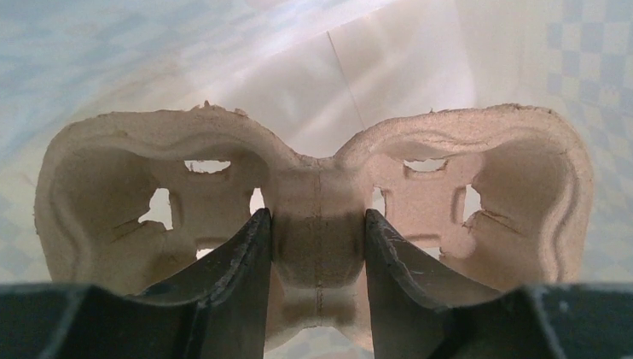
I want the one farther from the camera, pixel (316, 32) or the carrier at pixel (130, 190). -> Pixel (316, 32)
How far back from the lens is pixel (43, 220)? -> 5.4 inches
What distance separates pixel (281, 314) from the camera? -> 5.8 inches
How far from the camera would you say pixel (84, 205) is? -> 5.7 inches
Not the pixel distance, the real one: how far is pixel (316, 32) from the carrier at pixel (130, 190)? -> 8.5 inches
